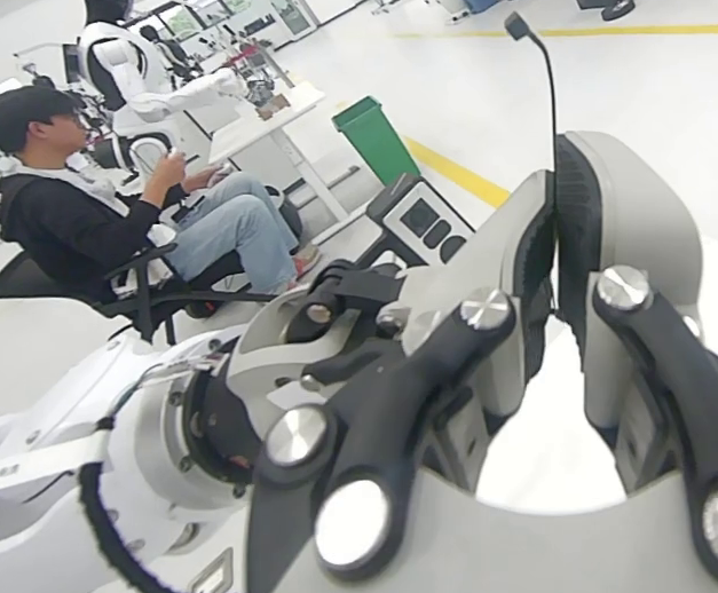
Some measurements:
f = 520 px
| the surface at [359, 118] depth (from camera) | 2.5 m. |
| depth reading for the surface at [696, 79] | 1.8 m. |
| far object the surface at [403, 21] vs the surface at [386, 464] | The surface at [403, 21]. |
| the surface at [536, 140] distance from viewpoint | 2.3 m. |
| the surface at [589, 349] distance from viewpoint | 0.1 m. |
